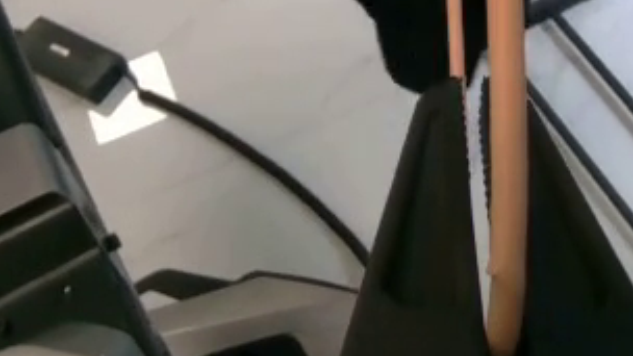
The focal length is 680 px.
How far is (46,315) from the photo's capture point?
38.0cm

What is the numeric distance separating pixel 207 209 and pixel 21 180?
82.2 cm

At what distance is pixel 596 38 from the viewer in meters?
1.235

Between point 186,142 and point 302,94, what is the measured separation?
0.226m

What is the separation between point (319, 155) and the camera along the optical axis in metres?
1.216

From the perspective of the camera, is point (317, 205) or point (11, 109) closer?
point (11, 109)

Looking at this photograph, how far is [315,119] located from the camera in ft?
4.084

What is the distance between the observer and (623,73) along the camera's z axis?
1.196m

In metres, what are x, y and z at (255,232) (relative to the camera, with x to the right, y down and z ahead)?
(-0.097, 0.087, 1.175)

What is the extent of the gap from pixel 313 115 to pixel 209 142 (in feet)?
0.629

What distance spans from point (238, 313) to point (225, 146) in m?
0.449

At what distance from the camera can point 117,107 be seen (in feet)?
4.274

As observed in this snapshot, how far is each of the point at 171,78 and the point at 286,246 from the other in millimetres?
407

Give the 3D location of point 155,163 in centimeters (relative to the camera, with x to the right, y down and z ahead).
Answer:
(-27.8, -3.0, 124.9)

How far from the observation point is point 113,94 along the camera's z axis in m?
1.318

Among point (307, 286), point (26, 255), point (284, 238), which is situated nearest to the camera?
point (26, 255)

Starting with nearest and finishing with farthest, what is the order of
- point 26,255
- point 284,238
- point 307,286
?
point 26,255 < point 307,286 < point 284,238

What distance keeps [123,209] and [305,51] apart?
1.422ft

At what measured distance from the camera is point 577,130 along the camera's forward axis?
1.166 m

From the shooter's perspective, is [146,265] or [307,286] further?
[146,265]

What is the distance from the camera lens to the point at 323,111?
1251 millimetres

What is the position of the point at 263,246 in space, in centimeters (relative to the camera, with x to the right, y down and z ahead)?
(-8.2, 11.1, 116.3)

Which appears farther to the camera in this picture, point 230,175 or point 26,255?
point 230,175
